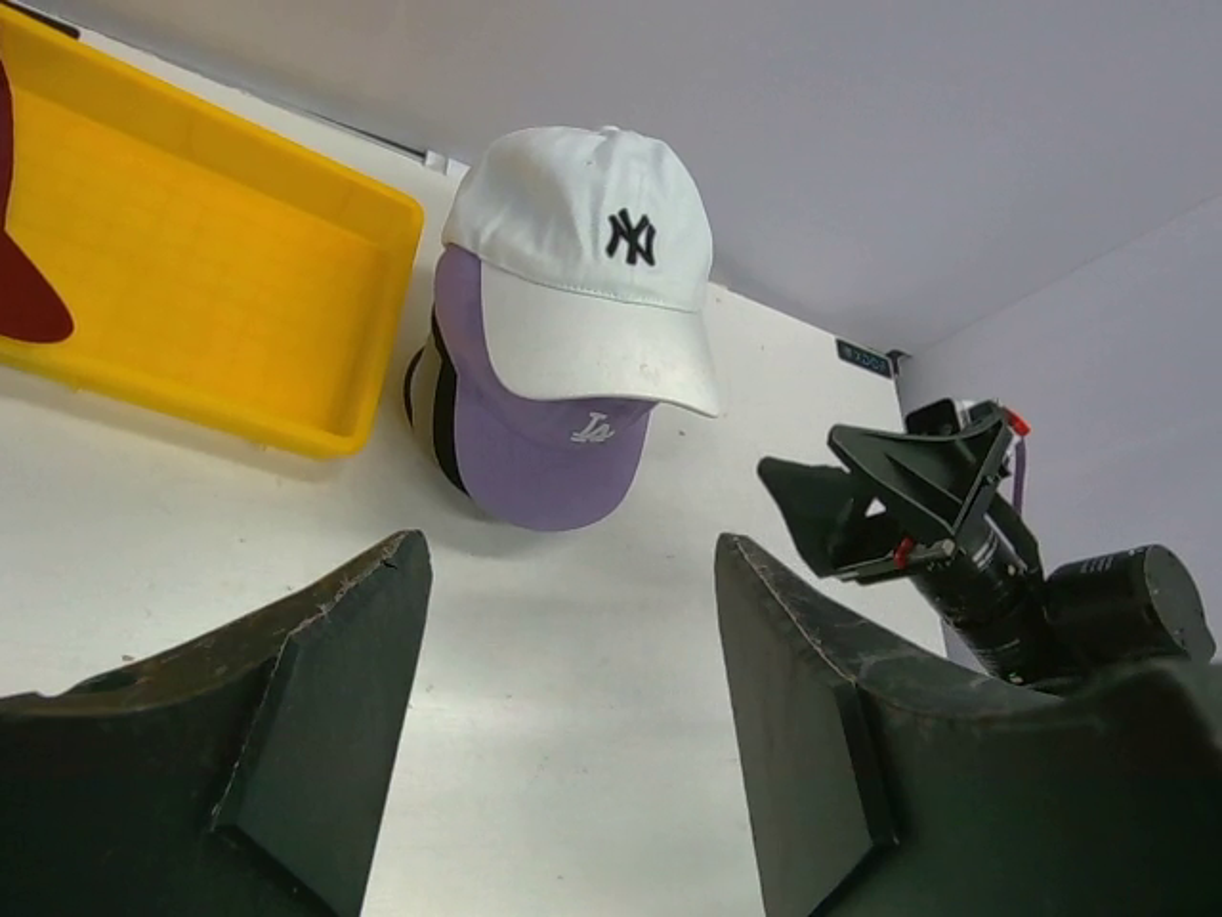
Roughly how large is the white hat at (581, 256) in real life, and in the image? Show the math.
True span ~ 17.2 cm
Edges: (581, 130), (581, 398)
Span in the image = 398 - 130 = 268 px
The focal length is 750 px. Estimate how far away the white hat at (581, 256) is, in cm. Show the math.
Distance = focal length * true span / span in the image = 750 * 17.2 / 268 = 48.1 cm
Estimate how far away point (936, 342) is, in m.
1.071
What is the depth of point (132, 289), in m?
0.552
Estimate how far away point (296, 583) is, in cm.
54.4
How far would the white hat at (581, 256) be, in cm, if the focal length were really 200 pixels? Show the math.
Distance = focal length * true span / span in the image = 200 * 17.2 / 268 = 12.8 cm
